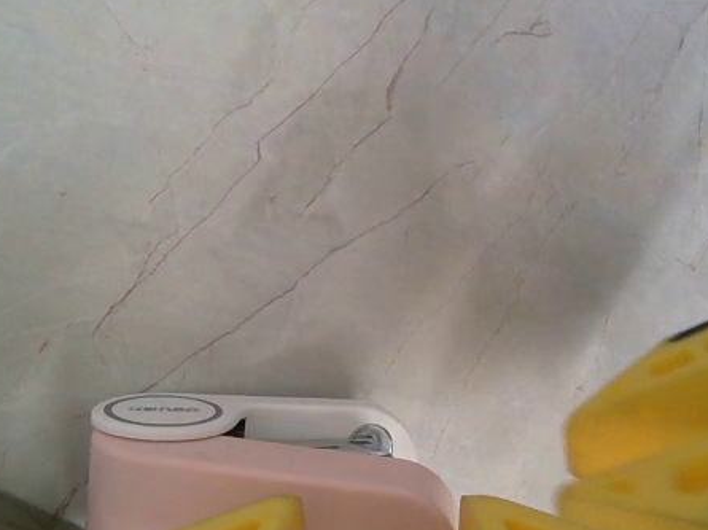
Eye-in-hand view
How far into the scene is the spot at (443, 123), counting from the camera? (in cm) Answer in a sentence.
Relative to the camera, the spot at (443, 123) sits at a depth of 15.9 cm.

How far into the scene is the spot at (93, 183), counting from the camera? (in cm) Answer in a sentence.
Relative to the camera, the spot at (93, 183) sits at a depth of 12.1 cm.

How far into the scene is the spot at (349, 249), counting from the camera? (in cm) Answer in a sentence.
Relative to the camera, the spot at (349, 249) sits at a depth of 14.8 cm.

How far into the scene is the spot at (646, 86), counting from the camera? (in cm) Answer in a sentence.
Relative to the camera, the spot at (646, 86) sits at a depth of 19.5 cm.

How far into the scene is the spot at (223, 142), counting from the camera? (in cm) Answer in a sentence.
Relative to the camera, the spot at (223, 142) sits at a depth of 13.2 cm.

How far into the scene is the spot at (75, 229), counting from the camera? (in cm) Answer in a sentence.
Relative to the camera, the spot at (75, 229) sits at a depth of 12.0 cm.

